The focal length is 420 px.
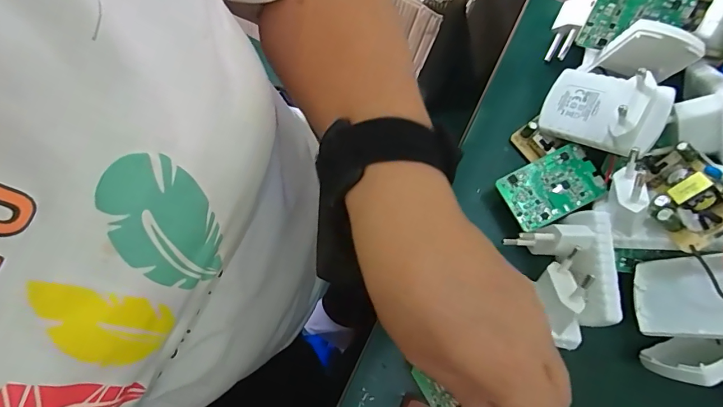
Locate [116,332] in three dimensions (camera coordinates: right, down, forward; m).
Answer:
(-0.092, 0.048, 0.152)

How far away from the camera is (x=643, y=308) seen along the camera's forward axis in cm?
23.3

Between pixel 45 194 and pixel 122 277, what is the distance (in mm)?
37

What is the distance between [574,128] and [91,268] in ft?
0.83

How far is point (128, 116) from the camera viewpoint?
0.442ft

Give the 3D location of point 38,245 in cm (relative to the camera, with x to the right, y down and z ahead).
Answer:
(-10.6, 1.4, 13.4)

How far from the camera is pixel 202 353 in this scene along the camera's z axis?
0.792 feet

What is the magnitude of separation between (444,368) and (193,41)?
0.16 meters

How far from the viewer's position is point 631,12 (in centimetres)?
24.0

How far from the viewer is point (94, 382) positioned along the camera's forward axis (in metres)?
0.15

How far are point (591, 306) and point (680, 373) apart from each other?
5.1 cm

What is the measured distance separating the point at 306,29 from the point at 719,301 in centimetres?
24.4

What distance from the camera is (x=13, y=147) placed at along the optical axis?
0.396 feet

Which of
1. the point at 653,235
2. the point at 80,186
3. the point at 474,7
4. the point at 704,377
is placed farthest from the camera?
the point at 474,7

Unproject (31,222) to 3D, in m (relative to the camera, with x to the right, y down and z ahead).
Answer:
(-0.107, 0.006, 0.132)

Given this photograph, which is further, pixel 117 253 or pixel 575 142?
pixel 575 142

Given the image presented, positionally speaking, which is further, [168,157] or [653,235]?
[653,235]

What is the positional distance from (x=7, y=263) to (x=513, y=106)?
0.897 feet

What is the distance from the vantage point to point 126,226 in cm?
14.3

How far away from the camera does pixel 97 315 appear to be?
0.14 m

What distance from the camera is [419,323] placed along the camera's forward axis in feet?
0.54

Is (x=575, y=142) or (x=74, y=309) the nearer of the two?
(x=74, y=309)

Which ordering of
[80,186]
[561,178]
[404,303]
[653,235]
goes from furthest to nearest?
1. [561,178]
2. [653,235]
3. [404,303]
4. [80,186]
